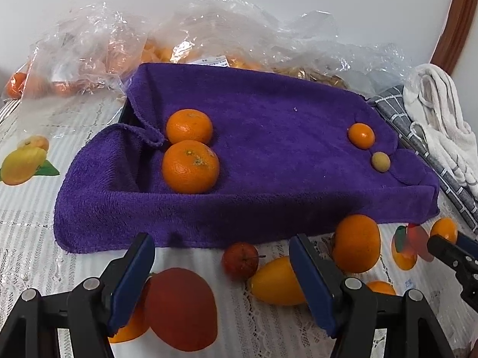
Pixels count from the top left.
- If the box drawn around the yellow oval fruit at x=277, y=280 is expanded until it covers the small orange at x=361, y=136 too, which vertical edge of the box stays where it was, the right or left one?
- Left.
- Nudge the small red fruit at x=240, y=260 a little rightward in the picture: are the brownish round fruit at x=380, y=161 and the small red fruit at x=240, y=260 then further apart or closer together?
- Closer together.
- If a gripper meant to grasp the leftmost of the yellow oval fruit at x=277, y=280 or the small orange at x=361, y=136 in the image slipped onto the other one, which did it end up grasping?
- The small orange.
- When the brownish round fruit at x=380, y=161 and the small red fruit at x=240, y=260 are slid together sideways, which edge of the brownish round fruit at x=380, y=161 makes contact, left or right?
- Left.
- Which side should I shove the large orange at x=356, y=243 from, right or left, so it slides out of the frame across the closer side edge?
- Left.
